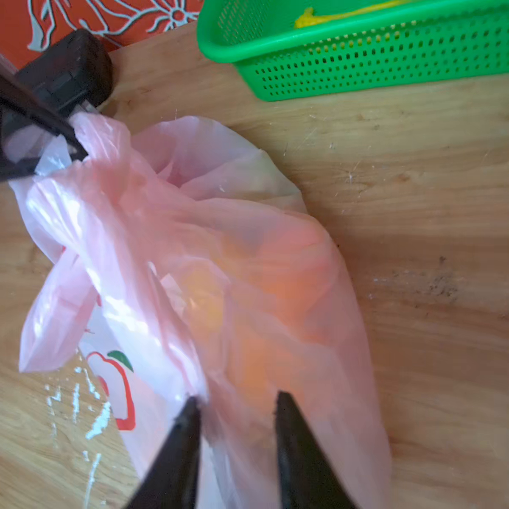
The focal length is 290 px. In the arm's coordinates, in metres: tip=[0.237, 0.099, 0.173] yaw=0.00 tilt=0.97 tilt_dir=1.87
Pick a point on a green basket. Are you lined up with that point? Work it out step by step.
Green basket: at (420, 41)
Spot straight below the gripper: (259, 410)
Gap right in the picture ≈ 0.122 m
Gap up in the picture ≈ 0.256 m
Picture right, in the arm's axes = (cos(yaw), sin(yaw)) = (cos(0.00), sin(0.00)) = (1.000, 0.000)
Picture up, in the arm's axes = (-sin(yaw), cos(yaw)) = (0.000, 1.000)
Move = gap right × picture right + gap up × picture up = 0.122 × (1.000, 0.000) + 0.256 × (0.000, 1.000) = (0.122, 0.256) m
Goal = tip + move = (0.237, 0.099) + (0.122, 0.256) = (0.359, 0.355) m
Distance to move = √(0.122² + 0.256²) = 0.284 m
Lined up (within 0.02 m)? 0.284 ≥ 0.02, so no
